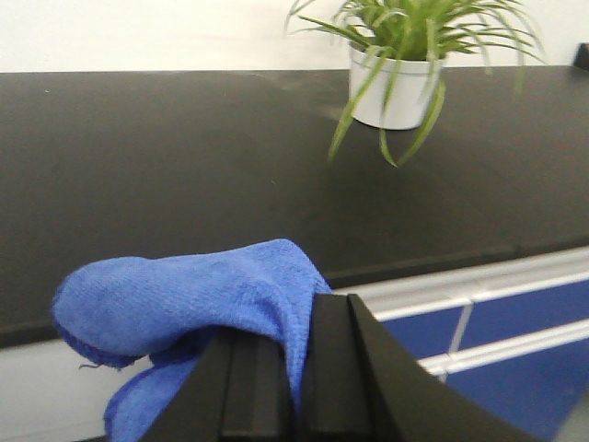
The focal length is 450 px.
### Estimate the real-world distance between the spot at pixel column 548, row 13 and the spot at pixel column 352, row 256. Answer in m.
~1.145 m

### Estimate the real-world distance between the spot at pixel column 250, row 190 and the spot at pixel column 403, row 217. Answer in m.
~0.207 m

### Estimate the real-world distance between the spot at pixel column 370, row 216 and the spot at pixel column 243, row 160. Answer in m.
~0.221 m

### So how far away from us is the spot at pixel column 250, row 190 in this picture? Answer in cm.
The depth is 62.4 cm.

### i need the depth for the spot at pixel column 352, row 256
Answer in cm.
About 51.9 cm.

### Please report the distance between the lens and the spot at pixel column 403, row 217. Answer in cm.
Approximately 59.7 cm.

